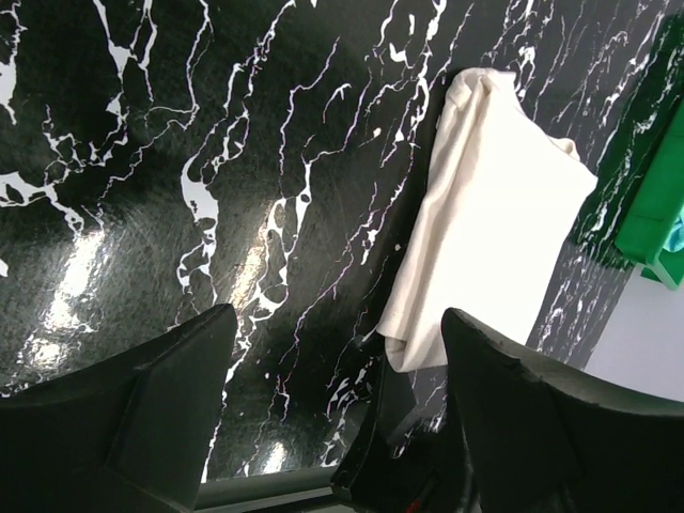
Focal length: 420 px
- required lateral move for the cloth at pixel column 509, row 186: Right.
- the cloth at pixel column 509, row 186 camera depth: 33.6 centimeters.
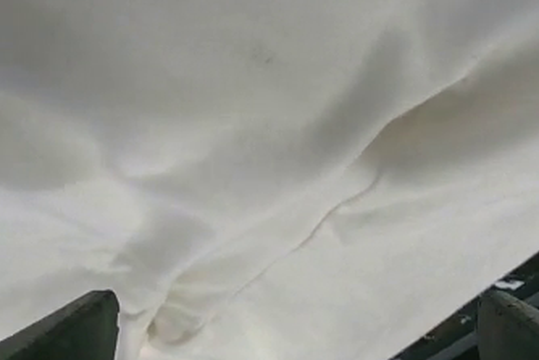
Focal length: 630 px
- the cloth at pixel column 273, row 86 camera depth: 15.8 centimeters.
